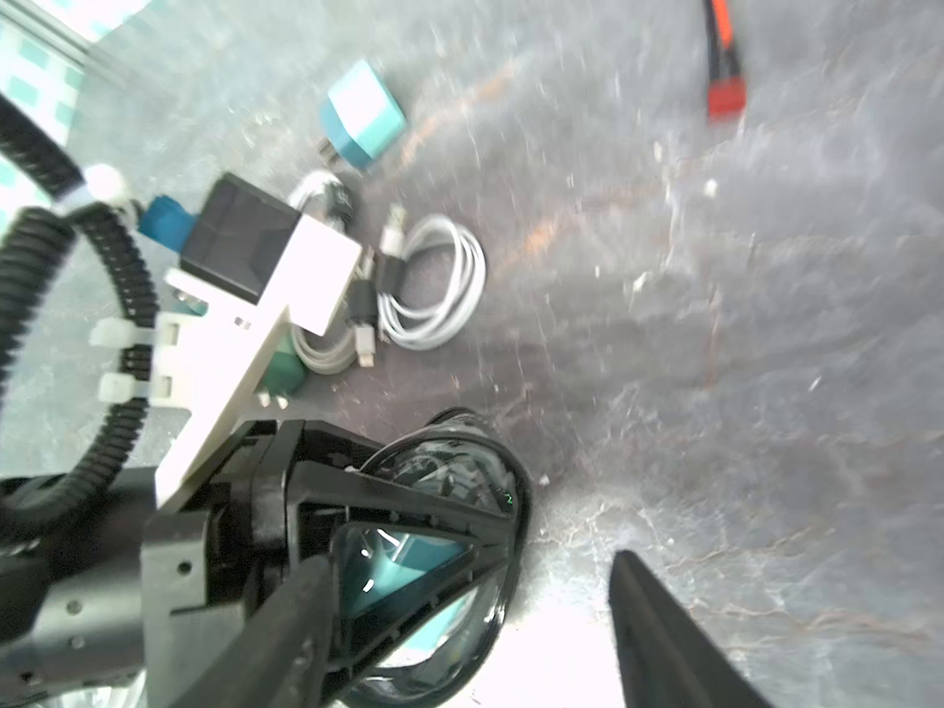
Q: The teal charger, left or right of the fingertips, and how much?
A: It's 6.6 centimetres to the left.
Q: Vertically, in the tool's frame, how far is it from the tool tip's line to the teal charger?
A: Offset is 9.7 centimetres up.
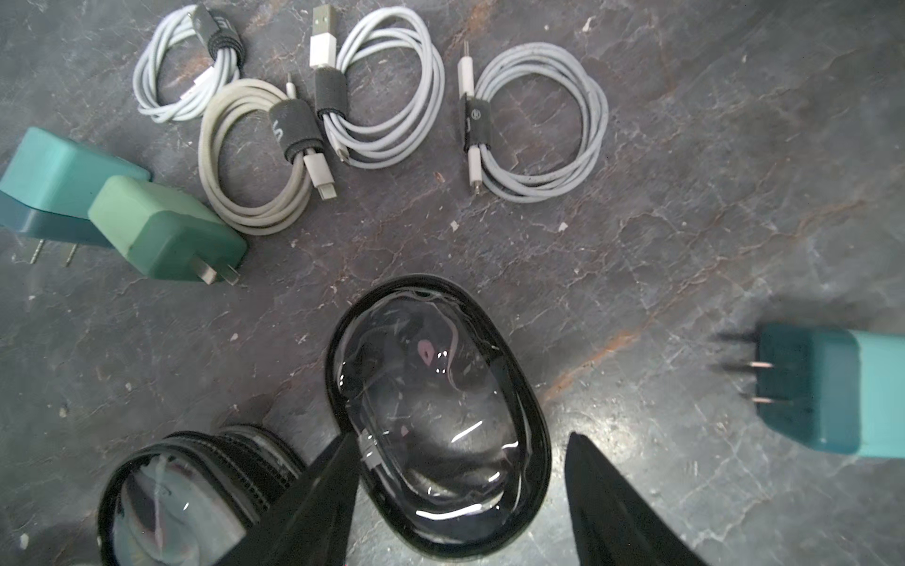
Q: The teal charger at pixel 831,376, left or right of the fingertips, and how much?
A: It's 13.6 centimetres to the right.
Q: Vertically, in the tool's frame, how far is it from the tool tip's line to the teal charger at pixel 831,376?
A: Offset is 0.6 centimetres up.
